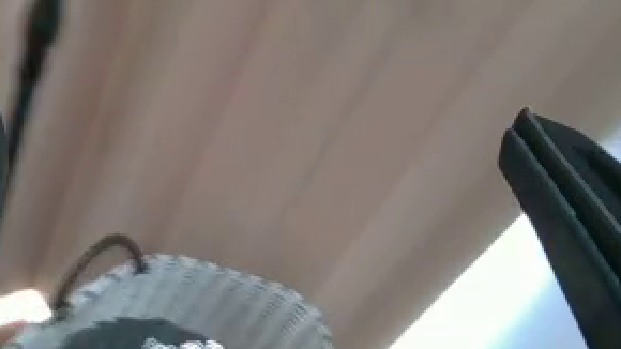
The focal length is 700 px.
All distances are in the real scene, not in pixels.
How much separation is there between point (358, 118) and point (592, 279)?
0.876 metres

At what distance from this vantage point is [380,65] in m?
0.977

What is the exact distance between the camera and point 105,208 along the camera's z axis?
1.100 m

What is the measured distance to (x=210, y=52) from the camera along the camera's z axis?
0.926 metres

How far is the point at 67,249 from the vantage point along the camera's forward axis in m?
1.163

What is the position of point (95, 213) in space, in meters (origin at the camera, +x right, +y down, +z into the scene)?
(-0.351, 0.064, 1.106)

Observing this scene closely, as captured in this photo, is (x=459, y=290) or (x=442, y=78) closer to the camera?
(x=442, y=78)

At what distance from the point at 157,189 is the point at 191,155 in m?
0.090

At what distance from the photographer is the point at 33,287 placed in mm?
1224

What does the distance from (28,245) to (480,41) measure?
0.784 meters

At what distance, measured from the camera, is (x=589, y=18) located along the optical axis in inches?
38.39

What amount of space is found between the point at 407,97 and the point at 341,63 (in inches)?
4.61

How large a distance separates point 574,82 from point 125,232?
0.719 m

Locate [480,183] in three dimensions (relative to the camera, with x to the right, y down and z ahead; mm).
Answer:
(264, 14, 1157)

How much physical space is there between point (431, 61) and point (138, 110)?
1.355 feet

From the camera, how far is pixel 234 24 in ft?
2.966

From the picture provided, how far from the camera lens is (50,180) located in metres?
1.043

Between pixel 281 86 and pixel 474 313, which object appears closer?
pixel 281 86

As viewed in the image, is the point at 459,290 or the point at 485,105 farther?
the point at 459,290

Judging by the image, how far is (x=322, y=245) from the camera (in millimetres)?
1205

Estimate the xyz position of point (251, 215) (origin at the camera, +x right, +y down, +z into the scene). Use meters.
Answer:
(-0.098, 0.067, 1.140)
